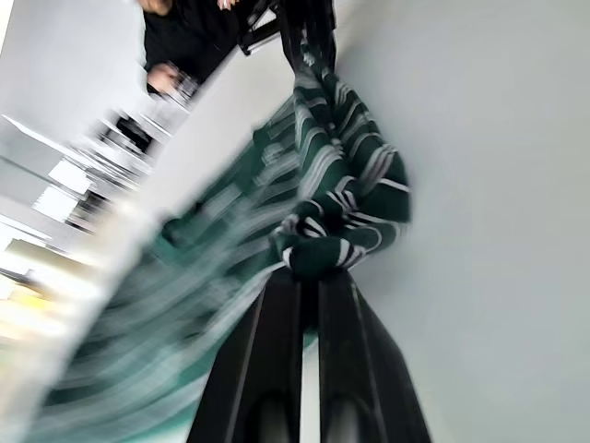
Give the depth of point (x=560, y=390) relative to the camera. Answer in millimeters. ~75 millimeters.
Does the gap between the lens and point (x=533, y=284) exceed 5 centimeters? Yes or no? Yes.
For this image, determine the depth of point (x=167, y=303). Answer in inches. ~8.9 inches.
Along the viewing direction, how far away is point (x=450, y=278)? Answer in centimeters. ~10.8 centimeters.
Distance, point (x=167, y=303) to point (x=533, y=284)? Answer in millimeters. ~231 millimeters.
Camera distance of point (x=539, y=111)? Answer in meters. ~0.119 meters.
